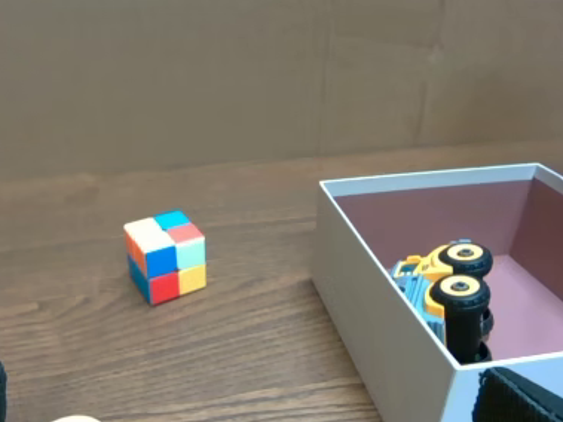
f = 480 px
Prompt: How far are you from the cube at column 164, row 238? Measure from the fingertips. In cm, please.
Response: About 28.2 centimeters.

